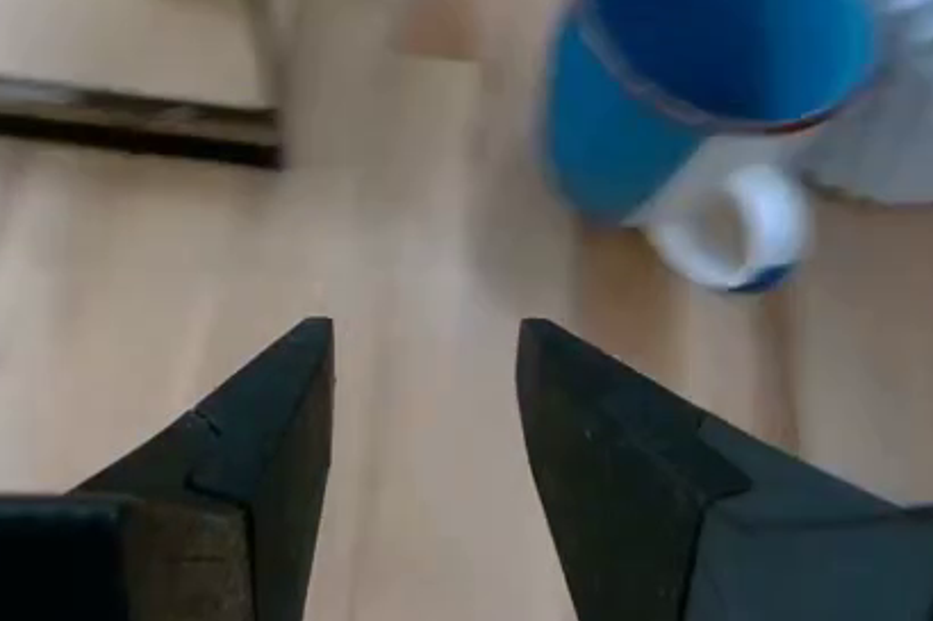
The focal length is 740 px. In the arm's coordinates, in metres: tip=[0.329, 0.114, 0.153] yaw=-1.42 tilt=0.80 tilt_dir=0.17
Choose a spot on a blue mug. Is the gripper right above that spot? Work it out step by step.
Blue mug: at (695, 62)
Spot straight below the gripper: (413, 481)
Error right in the picture ≈ 0.108 m
Error up in the picture ≈ 0.142 m
Picture right, in the arm's axes = (cos(yaw), sin(yaw)) = (cos(-1.42), sin(-1.42)) = (0.150, -0.989)
Picture up, in the arm's axes = (-sin(yaw), cos(yaw)) = (0.989, 0.150)
Move = error right × picture right + error up × picture up = 0.108 × (0.150, -0.989) + 0.142 × (0.989, 0.150) = (0.157, -0.086) m
Target = tip + move = (0.329, 0.114) + (0.157, -0.086) = (0.486, 0.028) m
Length of the move = √(0.157² + (-0.086)²) = 0.179 m
Lined up (within 0.02 m)? 0.179 ≥ 0.02, so no
